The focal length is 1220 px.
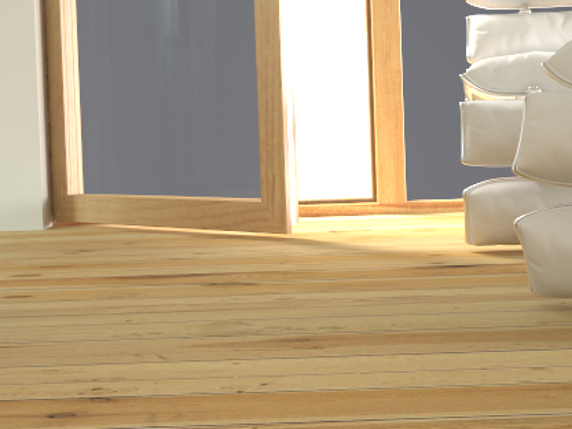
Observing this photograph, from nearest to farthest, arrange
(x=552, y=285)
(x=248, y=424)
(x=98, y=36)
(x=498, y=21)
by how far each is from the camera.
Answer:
(x=248, y=424) < (x=552, y=285) < (x=498, y=21) < (x=98, y=36)

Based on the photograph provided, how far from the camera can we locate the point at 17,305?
1.91m

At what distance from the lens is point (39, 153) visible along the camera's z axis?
10.9 feet

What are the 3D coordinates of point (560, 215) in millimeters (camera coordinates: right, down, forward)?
(375, 0, 1677)

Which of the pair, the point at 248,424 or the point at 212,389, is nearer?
the point at 248,424

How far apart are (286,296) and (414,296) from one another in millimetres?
200

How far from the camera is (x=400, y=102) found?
3450mm

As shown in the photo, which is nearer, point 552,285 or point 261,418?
point 261,418

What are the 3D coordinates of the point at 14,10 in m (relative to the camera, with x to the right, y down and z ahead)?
(-0.74, -0.56, 3.30)

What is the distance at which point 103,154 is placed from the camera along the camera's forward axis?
3.30m

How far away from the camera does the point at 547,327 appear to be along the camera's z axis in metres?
1.56

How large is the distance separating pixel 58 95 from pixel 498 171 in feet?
4.15

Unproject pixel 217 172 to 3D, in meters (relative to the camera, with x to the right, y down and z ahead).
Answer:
(-0.17, -0.10, 2.97)

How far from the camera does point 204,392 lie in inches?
49.1

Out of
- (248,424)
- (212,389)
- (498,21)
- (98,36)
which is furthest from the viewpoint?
(98,36)

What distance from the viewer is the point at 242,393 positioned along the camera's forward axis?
4.05 ft

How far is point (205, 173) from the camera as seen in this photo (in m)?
3.01

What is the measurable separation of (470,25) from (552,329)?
1.56 metres

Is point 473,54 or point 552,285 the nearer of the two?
point 552,285

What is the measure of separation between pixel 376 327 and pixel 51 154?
6.72 feet

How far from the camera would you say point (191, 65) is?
3.01 m

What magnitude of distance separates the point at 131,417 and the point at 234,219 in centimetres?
178

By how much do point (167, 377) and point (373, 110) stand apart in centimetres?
225
